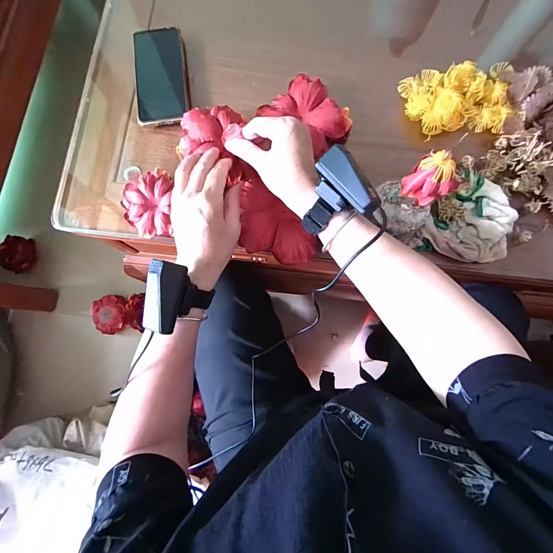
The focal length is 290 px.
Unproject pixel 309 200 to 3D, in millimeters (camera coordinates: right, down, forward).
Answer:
(34, -79, 302)

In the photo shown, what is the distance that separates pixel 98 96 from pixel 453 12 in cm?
73.3

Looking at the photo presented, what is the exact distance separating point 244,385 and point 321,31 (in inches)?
29.76

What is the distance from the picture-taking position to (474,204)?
0.398 metres

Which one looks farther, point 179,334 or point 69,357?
point 69,357

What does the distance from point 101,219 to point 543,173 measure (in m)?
0.615

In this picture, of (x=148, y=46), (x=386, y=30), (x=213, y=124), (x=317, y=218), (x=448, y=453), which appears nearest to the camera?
(x=448, y=453)

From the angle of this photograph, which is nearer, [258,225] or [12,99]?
[258,225]

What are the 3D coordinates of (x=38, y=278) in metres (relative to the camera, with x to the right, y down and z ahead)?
(-0.742, 0.005, 0.917)

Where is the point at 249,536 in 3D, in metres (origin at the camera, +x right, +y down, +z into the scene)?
(-0.019, 0.179, 0.202)

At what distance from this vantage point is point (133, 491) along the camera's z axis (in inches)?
10.08

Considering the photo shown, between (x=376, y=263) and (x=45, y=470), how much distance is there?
78.6 cm

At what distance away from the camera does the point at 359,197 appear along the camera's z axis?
274 millimetres

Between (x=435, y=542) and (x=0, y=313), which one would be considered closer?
(x=435, y=542)

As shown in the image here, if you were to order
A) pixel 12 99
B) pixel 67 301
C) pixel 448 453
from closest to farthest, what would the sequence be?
pixel 448 453 → pixel 12 99 → pixel 67 301

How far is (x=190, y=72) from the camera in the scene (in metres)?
0.456

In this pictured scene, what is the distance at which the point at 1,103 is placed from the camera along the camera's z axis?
0.683 m

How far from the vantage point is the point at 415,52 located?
2.163 feet

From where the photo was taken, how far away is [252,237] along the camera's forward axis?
383mm

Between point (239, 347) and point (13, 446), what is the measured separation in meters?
0.620

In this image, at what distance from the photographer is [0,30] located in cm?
67.1

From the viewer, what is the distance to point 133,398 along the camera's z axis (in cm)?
30.7

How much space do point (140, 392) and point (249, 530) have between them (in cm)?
17.0
